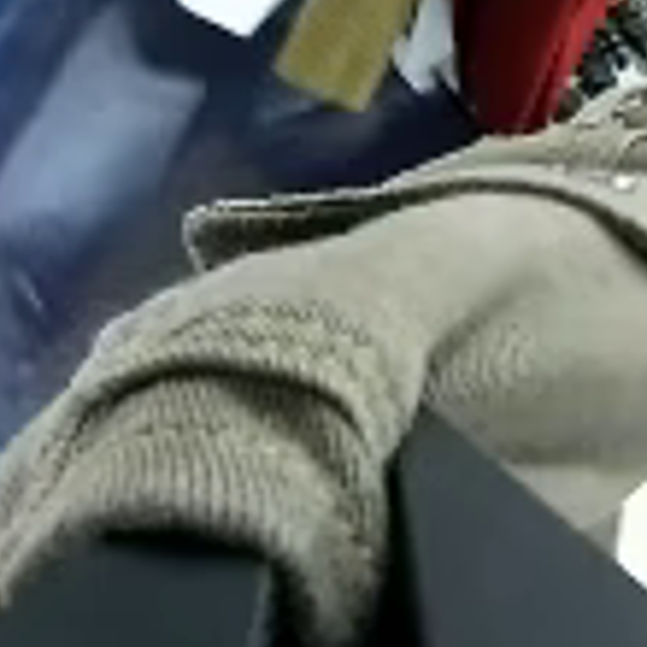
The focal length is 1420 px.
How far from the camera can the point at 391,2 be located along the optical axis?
1109mm

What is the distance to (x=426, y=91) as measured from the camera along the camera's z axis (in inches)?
51.69

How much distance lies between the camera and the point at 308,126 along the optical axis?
1194mm

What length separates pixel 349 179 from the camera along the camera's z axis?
3.885ft

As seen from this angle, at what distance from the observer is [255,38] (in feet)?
4.026
